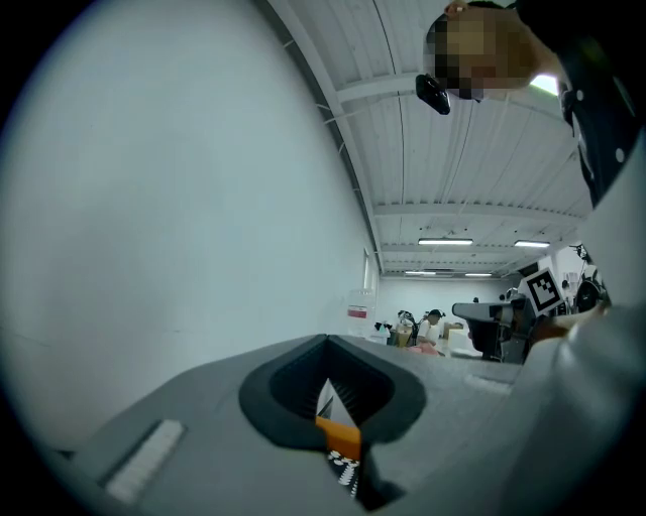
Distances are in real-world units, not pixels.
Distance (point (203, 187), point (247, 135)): 309 mm
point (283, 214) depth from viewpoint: 699 mm
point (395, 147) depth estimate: 1405 mm
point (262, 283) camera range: 583 mm
